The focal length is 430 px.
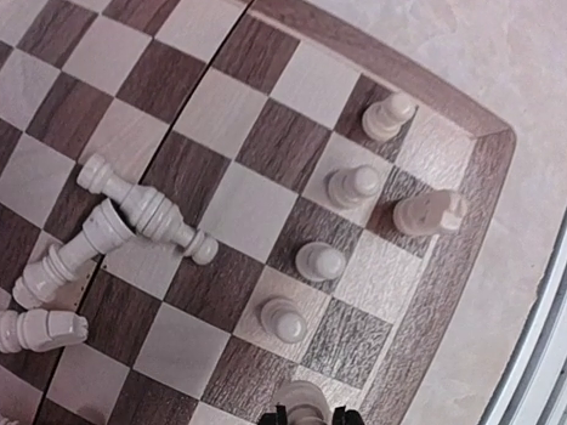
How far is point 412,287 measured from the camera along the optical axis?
0.175 metres

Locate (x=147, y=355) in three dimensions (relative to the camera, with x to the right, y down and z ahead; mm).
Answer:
(-54, 56, 157)

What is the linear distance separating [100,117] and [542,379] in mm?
268

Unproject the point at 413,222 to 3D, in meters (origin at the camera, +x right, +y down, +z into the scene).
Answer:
(0.050, 0.004, 0.159)

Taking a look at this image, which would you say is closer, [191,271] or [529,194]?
[191,271]

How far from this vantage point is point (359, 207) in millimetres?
174

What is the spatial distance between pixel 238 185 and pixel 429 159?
84 millimetres

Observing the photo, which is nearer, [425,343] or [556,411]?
[425,343]

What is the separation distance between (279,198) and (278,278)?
31 millimetres

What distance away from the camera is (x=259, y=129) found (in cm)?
17.1

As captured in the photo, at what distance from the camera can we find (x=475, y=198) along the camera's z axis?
183 millimetres

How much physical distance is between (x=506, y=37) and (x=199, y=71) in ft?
0.615

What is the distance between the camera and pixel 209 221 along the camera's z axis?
16.5 centimetres

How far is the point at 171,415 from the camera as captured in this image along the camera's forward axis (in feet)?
0.510

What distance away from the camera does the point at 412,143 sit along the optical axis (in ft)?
0.593

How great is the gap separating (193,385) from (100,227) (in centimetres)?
7.1

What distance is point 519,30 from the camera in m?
0.227

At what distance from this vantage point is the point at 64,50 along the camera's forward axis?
0.163m

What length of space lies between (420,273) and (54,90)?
17.6cm

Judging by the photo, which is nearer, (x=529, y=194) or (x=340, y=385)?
(x=340, y=385)

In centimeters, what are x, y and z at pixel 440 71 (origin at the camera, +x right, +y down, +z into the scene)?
(8.5, -7.7, 21.5)
